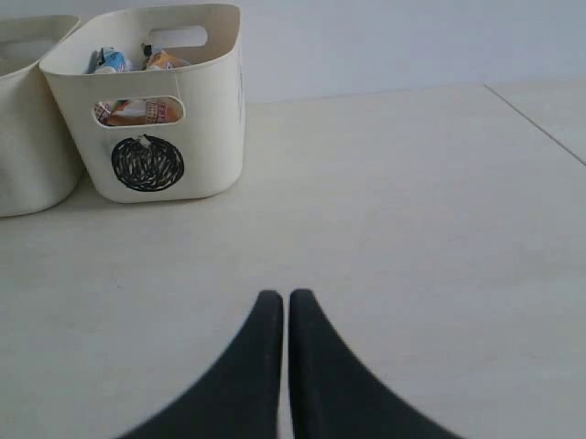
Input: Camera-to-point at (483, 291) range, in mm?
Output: 349 mm from the camera.
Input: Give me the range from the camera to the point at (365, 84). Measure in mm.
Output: It's roughly 671 mm from the lens.
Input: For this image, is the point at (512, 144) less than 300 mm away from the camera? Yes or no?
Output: no
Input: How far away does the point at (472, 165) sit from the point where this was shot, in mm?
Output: 498 mm, roughly.
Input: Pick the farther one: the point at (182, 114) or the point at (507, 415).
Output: The point at (182, 114) is farther.
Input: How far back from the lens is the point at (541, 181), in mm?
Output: That's 466 mm.
